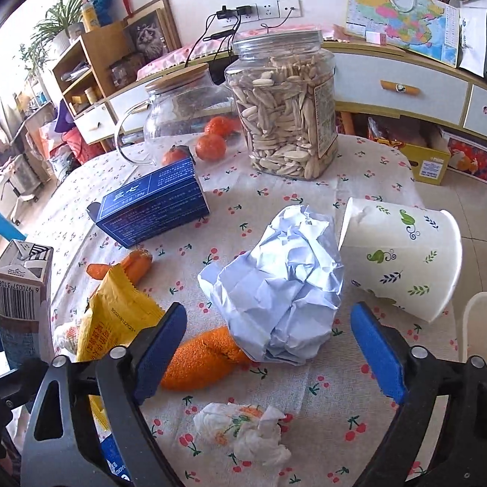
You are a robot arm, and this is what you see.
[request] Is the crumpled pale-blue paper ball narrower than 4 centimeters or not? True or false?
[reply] False.
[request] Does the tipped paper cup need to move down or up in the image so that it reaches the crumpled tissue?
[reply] Down.
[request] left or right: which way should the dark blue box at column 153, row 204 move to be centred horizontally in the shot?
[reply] Right.
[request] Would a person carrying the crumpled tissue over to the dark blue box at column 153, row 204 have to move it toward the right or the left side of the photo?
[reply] Left.
